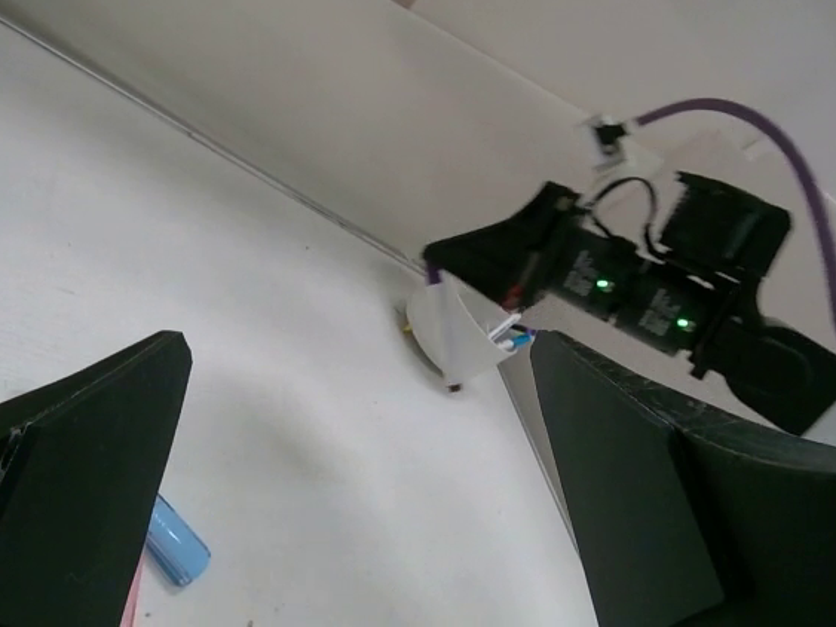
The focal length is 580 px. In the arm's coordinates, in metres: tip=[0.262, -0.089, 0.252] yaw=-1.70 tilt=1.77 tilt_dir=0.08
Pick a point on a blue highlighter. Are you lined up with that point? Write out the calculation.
Blue highlighter: at (177, 548)
Where the gripper would land, going straight down: left of the image
Error right in the image ≈ 0.083 m
Error up in the image ≈ 0.074 m
Image right, in the arm's axes = (cos(yaw), sin(yaw)) = (cos(-1.70), sin(-1.70)) = (-0.129, -0.992)
Image up, in the arm's axes = (-sin(yaw), cos(yaw)) = (0.992, -0.129)
Move = error right · image right + error up · image up = 0.083 · (-0.129, -0.992) + 0.074 · (0.992, -0.129) = (0.063, -0.092) m
Target = tip + move = (0.262, -0.089) + (0.063, -0.092) = (0.325, -0.181) m
Length of the move = √(0.063² + (-0.092)²) = 0.112 m
Lined up (within 0.02 m)? 0.112 ≥ 0.02, so no
